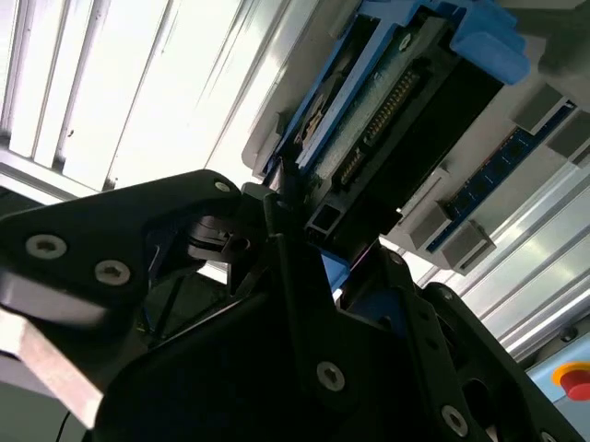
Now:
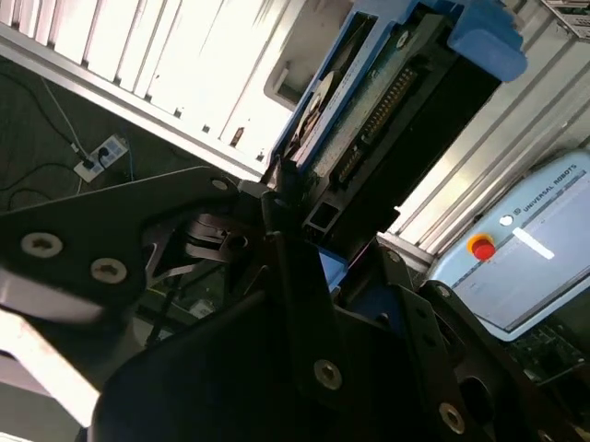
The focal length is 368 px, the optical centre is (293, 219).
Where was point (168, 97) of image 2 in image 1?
[90, 164]
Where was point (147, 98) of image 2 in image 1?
[57, 165]
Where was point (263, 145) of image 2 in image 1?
hidden
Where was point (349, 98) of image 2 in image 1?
moved
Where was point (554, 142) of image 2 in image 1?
out of view
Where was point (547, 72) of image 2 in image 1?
out of view
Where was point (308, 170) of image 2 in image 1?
moved
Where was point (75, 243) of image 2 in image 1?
on the gripper
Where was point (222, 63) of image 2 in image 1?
[173, 113]
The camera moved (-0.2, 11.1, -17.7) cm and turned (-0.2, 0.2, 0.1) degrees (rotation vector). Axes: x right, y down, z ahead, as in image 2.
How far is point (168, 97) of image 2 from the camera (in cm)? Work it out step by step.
In image 1: (90, 164)
Lens distortion: small
Corrected for the turn = (90, 164) rotated by (0.2, -0.2, -0.1) degrees = (88, 163)
Shift in x = 88 - 168 = -80 px
Pixels from centre = 88 - 293 = -205 px
Depth = (focal length * move right - pixels from centre * move ahead) / shift = (368 * (-0.2) - (-205) * (-17.7)) / (-80) = (-73.6 - 3628.5) / (-80) = -3702.1 / (-80) = 46.3 cm
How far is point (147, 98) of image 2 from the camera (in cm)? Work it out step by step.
In image 1: (57, 165)
Lens distortion: small
Corrected for the turn = (57, 165) rotated by (0.2, -0.2, -0.1) degrees = (55, 164)
Shift in x = 55 - 147 = -92 px
Pixels from centre = 55 - 293 = -238 px
Depth = (focal length * move right - pixels from centre * move ahead) / shift = (368 * (-0.2) - (-238) * (-17.7)) / (-92) = (-73.6 - 4212.6) / (-92) = -4286.2 / (-92) = 46.6 cm
